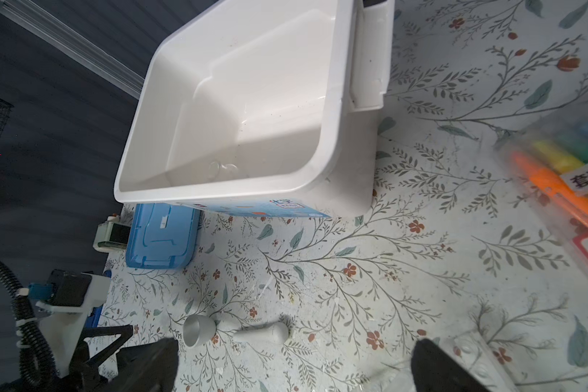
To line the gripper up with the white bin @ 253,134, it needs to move 7 centimetres to the left.
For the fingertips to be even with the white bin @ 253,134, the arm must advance 42 centimetres.
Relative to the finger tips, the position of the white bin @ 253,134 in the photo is higher.
